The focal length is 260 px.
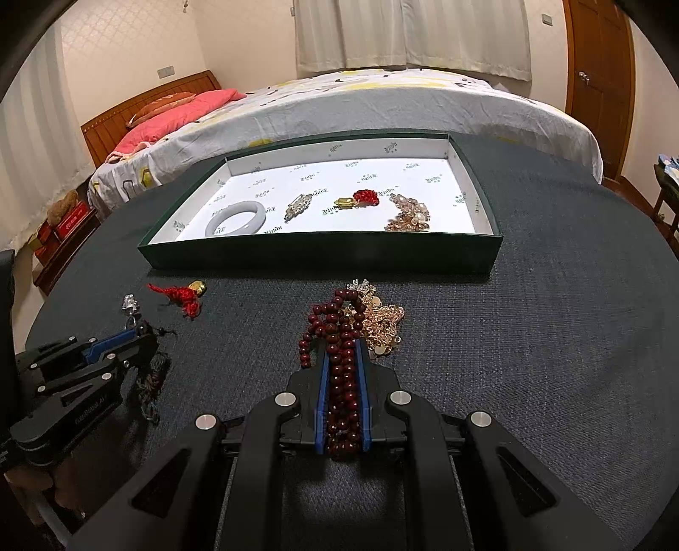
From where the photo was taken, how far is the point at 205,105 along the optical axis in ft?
3.59

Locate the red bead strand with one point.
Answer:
(339, 372)

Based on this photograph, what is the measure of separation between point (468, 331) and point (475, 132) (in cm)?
48.4

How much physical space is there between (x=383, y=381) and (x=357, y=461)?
0.186ft

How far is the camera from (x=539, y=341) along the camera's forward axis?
0.12 metres

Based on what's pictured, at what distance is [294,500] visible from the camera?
93mm

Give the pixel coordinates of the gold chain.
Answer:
(382, 326)

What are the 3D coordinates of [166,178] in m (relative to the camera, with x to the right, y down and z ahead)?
(-0.612, -0.364, 0.692)

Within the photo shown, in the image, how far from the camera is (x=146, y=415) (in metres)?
0.13

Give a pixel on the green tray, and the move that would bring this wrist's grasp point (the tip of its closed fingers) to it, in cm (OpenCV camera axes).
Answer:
(322, 256), offset (-1.5, -5.5, 4.9)

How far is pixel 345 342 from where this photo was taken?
4.73 inches

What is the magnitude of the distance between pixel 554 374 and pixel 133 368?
0.989 feet

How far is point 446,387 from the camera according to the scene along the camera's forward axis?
4.81 inches

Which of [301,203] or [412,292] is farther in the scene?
[301,203]

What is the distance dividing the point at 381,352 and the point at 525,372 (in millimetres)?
87

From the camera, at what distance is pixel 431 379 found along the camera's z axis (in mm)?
126

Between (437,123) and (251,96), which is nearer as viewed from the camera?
(437,123)

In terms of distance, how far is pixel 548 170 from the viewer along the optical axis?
275 millimetres

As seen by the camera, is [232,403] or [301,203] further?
[301,203]

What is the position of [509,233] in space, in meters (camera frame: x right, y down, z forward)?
(0.144, -0.044, 0.189)
